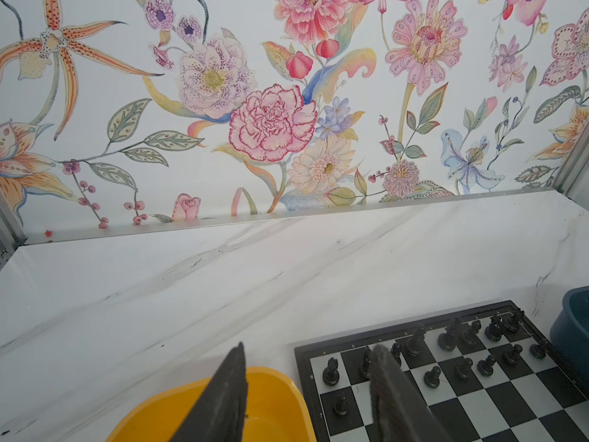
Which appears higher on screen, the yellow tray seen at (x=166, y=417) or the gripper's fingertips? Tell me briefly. The gripper's fingertips are higher in the photo.
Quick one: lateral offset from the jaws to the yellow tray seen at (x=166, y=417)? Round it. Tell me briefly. Approximately 5in to the left.
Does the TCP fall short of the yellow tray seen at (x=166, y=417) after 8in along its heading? no
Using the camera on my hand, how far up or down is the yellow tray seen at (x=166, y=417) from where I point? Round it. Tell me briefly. Just 7in down.
